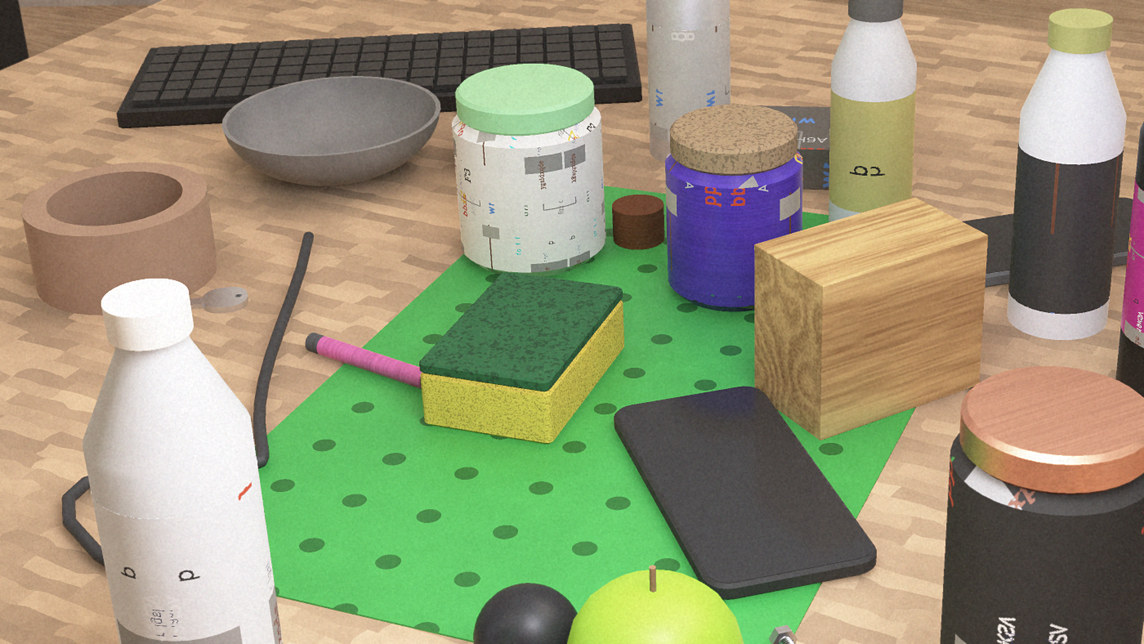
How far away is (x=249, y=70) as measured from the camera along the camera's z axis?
1357 mm

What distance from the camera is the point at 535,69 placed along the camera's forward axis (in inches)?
42.42

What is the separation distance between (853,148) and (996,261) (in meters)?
0.103

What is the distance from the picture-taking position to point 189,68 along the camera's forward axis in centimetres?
135.8

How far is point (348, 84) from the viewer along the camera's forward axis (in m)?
1.271

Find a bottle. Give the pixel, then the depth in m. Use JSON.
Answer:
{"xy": [176, 483], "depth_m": 0.665}

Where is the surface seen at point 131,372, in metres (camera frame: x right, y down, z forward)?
(-0.153, 0.017, 0.662)

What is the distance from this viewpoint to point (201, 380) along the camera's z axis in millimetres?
671

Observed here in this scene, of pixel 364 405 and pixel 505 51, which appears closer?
pixel 364 405

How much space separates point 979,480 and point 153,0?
122.90 inches

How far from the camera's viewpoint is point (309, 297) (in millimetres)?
1060

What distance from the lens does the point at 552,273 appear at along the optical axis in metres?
1.067

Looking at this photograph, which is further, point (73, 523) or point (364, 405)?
point (364, 405)

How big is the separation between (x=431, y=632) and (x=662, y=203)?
0.387 m

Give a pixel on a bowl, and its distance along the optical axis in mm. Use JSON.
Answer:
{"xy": [332, 128], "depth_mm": 1264}

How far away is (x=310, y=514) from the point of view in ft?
2.829

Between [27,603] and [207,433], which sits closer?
[207,433]

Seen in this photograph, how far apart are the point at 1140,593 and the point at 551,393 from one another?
0.319 meters

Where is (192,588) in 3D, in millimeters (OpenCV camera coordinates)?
(-136, 96, 685)
